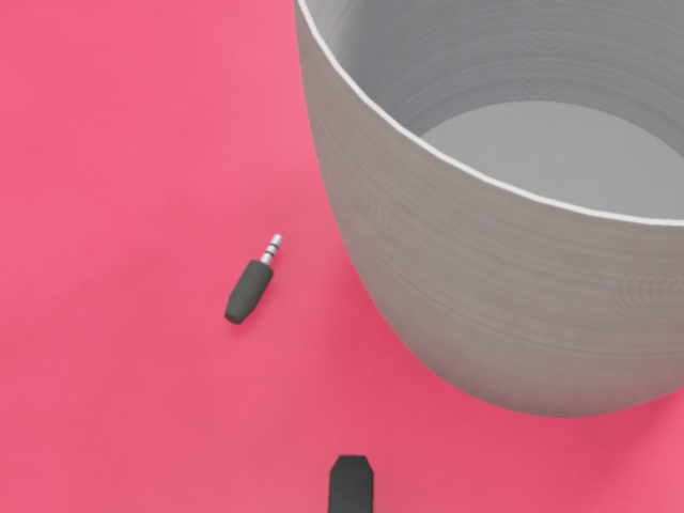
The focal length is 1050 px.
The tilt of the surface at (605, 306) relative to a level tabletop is 88°.
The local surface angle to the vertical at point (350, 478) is 90°.
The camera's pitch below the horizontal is 58°.
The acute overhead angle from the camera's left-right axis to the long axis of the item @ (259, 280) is 66°.
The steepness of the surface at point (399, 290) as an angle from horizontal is 83°.
